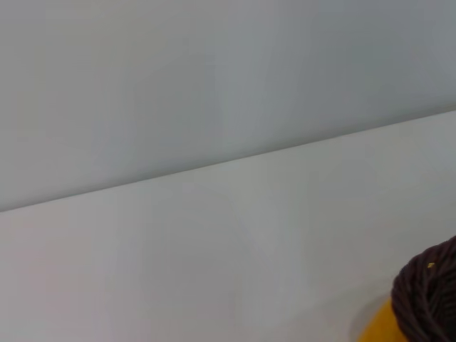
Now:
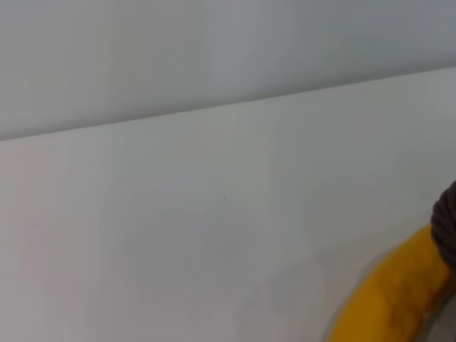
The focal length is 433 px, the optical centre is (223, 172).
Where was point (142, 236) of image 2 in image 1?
[176, 286]
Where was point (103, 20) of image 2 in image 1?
[133, 98]
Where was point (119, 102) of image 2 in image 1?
[147, 162]
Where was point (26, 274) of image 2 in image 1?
[81, 324]
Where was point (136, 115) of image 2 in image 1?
[162, 171]
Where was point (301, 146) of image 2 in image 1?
[308, 197]
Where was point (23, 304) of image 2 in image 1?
out of view
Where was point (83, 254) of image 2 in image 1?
[127, 304]
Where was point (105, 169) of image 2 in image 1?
[139, 225]
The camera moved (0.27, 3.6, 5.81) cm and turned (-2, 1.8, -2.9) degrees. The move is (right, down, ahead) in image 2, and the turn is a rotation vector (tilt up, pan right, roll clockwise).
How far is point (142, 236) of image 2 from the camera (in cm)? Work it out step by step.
In image 1: (176, 286)
Lens distortion: small
With the camera's turn undone = (176, 286) rotated by (2, -1.8, 2.9) degrees = (157, 268)
Disparity in y = 268 - 236 = 32 px
Pixels from centre = 268 - 172 = 96 px
Depth = (focal length · move down - pixels from centre · move ahead) / disparity = (433 · 3.6 - 96 · 5.81) / 32 = (1558.8 - 557.76) / 32 = 1001.04 / 32 = 31.3 cm
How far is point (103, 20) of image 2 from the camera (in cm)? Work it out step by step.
In image 1: (133, 98)
Lens distortion: small
With the camera's turn undone = (133, 98) rotated by (2, -1.8, 2.9) degrees = (122, 77)
Disparity in y = 77 - 20 = 57 px
Pixels from centre = 77 - 172 = -95 px
Depth = (focal length · move down - pixels from centre · move ahead) / disparity = (433 · 3.6 - (-95) · 5.81) / 57 = (1558.8 - (-551.95)) / 57 = 2110.75 / 57 = 37.0 cm
